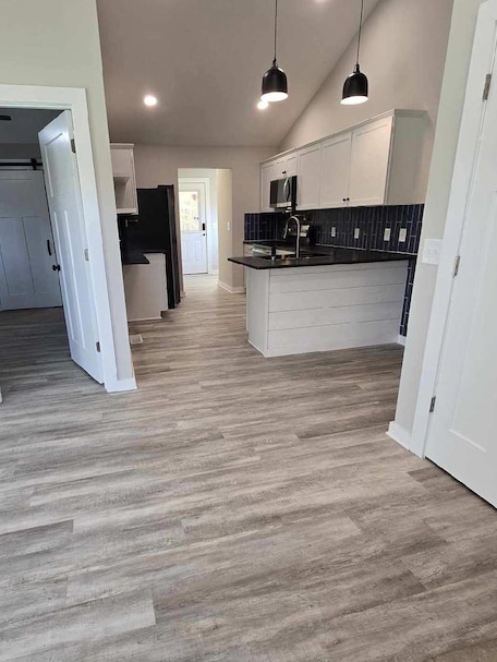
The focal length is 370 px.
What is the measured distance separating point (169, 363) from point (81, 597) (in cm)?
241

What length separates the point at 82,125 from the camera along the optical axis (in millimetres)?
2457

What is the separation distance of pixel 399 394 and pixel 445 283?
29.4 inches

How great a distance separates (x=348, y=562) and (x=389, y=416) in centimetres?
135

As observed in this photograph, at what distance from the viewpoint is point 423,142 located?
3784 mm

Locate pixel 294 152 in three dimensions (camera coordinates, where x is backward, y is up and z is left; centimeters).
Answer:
(-547, 252, -61)

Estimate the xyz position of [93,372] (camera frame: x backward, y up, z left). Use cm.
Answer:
(-319, -37, 140)

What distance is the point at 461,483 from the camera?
2.04m

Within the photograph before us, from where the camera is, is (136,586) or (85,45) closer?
(136,586)

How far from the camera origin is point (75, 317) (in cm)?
329

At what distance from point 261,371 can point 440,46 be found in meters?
3.25

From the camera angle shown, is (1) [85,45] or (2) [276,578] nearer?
(2) [276,578]

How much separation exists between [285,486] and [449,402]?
982mm

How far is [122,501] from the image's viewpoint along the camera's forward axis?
70.9 inches

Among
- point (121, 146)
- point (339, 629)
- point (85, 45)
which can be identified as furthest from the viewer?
point (121, 146)

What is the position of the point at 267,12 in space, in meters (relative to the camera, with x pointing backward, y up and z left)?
(-4.19, 3.42, -0.17)

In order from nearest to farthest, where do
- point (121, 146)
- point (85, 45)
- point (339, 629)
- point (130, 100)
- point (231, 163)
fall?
point (339, 629) < point (85, 45) < point (121, 146) < point (130, 100) < point (231, 163)

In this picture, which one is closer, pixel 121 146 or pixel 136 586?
pixel 136 586

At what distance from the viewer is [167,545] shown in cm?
156

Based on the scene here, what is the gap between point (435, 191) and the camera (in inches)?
81.6

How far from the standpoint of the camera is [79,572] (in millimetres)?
1419

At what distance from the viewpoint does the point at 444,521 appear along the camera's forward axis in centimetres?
179

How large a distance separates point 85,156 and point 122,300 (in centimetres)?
104
